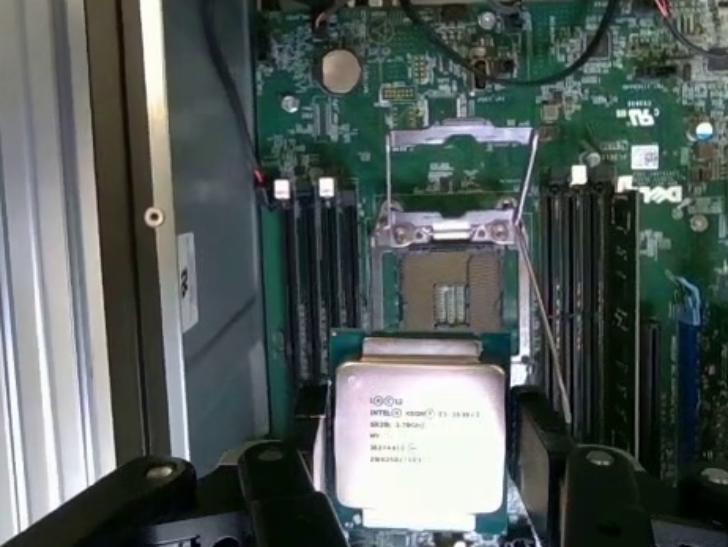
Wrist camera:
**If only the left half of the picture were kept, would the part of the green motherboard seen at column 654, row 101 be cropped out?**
yes

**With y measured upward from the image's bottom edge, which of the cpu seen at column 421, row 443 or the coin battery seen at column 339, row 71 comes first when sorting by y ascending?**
the cpu

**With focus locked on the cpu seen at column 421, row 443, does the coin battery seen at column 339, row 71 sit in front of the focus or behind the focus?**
behind the focus

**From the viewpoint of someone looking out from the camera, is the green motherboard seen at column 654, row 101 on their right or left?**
right

